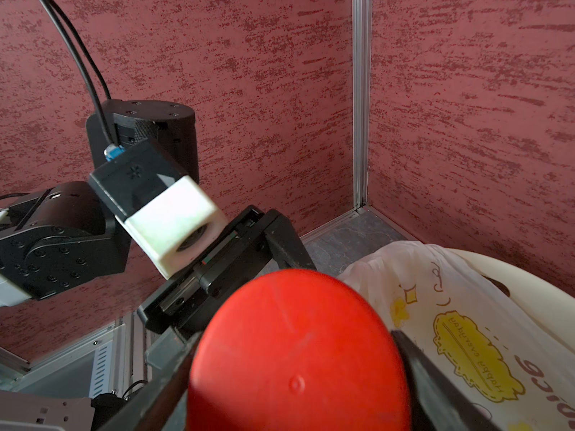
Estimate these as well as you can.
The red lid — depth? ~2.7 inches
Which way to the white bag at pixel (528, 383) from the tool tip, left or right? right
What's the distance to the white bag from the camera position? ~9.9 inches
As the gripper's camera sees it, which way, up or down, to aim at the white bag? down
